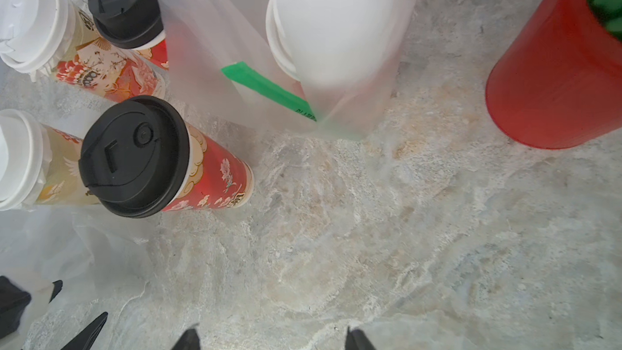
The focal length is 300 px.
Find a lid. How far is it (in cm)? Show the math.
Location: (135, 149)
Edges: (97, 197), (179, 115)
Span in pixels = sqrt((179 - 97)**2 + (197 - 115)**2) = 116 px
Physical span ~ 8.2 cm
Distance from the camera = focal length * physical span / span in pixels = 300 * 8.2 / 116 = 21.2 cm
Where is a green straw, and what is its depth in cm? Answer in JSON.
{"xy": [275, 93], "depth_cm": 17.3}
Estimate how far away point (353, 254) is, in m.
0.332
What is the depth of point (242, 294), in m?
0.366
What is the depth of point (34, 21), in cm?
27.6
